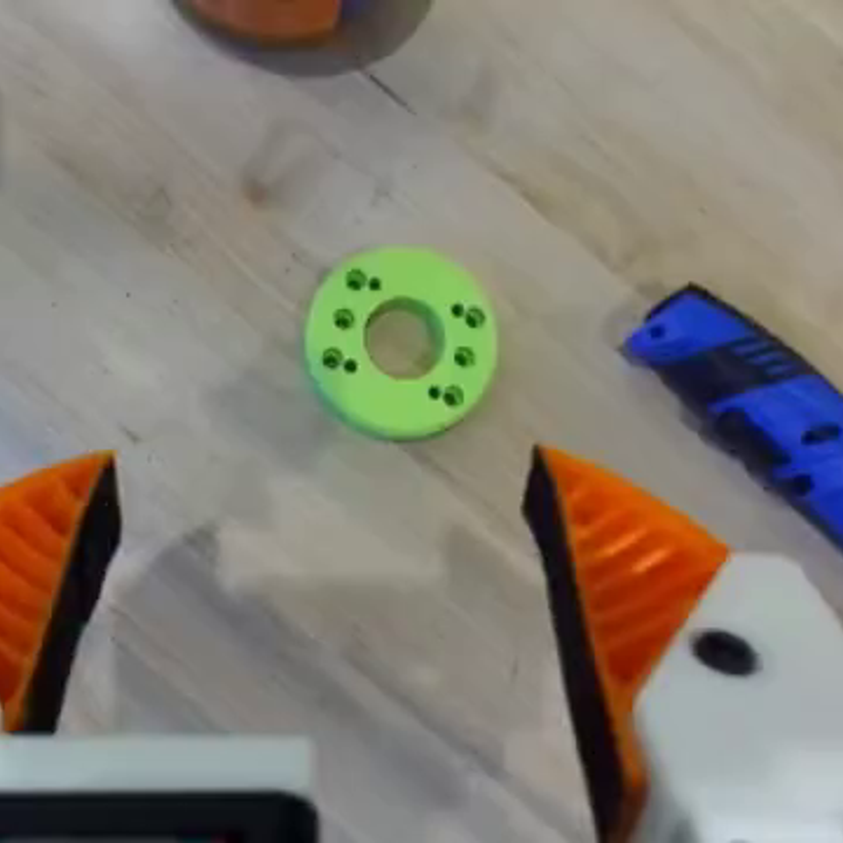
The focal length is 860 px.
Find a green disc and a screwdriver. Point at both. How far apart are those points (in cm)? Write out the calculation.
Green disc: pixel (396, 408), depth ≈ 38.4 cm
Screwdriver: pixel (806, 441), depth ≈ 37.8 cm
Difference in the image plane ≈ 18.1 cm
Depth difference = 38.4 - 37.8 = 0.6 cm
Total distance = √(difference in the image plane² + depth difference²) = √(18.1² + 0.6²) = 18.1 cm
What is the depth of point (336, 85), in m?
0.428
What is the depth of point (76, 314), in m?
0.400
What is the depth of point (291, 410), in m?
0.400
